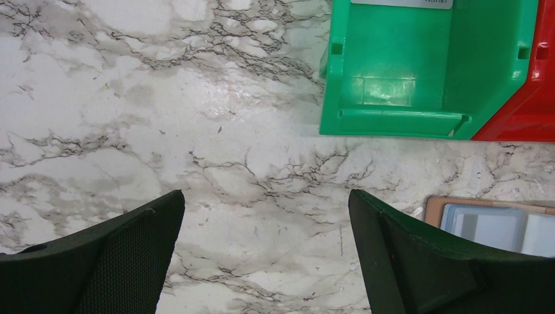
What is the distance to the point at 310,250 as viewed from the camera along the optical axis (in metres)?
0.277

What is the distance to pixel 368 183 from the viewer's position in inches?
10.41

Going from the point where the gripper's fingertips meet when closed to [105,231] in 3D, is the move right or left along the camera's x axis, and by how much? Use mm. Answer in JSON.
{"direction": "left", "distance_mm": 48}

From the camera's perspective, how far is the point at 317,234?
0.274 meters

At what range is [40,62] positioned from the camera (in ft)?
0.865

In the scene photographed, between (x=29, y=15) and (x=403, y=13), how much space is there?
33.6 cm

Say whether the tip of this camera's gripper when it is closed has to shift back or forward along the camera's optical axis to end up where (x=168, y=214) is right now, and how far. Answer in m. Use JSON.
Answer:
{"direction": "back", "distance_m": 0.022}

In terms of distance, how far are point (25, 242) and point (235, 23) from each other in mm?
308

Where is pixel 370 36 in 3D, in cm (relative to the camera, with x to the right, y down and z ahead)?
(7.8, -10.8, 24.4)

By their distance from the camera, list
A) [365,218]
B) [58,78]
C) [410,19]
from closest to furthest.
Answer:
1. [365,218]
2. [410,19]
3. [58,78]

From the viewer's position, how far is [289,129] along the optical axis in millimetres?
261

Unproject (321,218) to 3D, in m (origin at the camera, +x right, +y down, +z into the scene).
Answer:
(0.039, 0.056, 0.272)

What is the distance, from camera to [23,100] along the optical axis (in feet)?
0.885

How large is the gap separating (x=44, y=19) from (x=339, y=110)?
28.0 cm

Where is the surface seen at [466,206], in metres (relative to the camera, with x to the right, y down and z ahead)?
(0.170, 0.042, 0.256)

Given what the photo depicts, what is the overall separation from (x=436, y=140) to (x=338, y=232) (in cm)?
12.3

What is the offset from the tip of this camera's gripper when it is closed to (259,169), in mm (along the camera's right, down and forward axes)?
(-12, -10, 119)

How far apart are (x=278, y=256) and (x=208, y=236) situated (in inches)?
2.84

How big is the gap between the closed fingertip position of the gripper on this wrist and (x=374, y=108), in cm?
11.5

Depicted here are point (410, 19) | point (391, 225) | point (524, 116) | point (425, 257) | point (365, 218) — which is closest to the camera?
point (425, 257)

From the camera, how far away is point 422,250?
2.99 inches

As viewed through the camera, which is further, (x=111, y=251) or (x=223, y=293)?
(x=223, y=293)

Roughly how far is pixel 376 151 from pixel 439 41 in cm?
10.8

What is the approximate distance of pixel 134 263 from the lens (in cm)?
9.7

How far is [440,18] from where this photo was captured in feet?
0.786

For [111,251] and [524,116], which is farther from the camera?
[524,116]

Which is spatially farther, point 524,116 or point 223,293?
point 223,293
